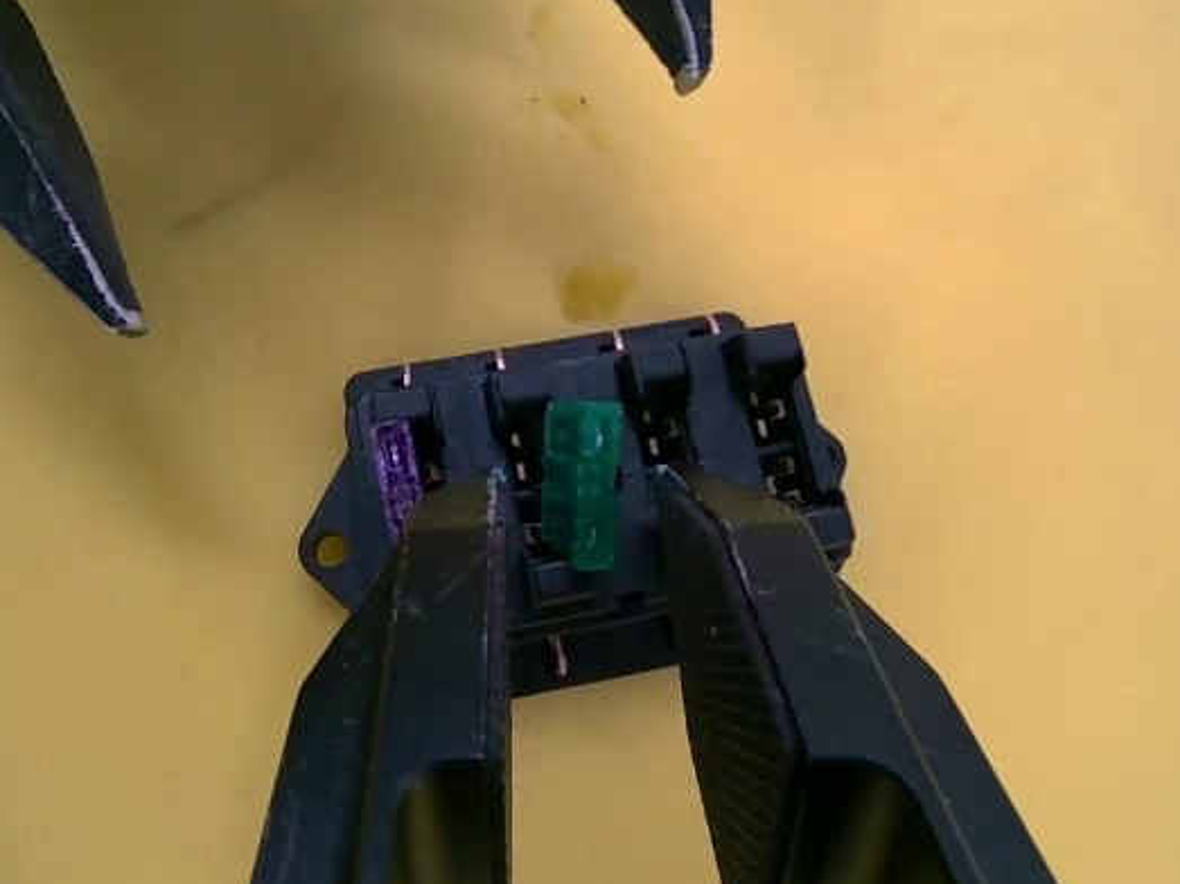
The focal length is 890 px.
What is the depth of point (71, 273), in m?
0.099
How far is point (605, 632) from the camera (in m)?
0.121
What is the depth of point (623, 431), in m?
0.121
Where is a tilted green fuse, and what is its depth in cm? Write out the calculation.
Location: (578, 479)
Opposite edges: (575, 569), (585, 400)
Size in the image = sqrt((585 - 575)^2 + (569 - 400)^2) = 169 px
True size ≈ 2.1 cm
Distance from the camera = focal length * true size / size in the image = 890 * 2.1 / 169 = 11.1 cm
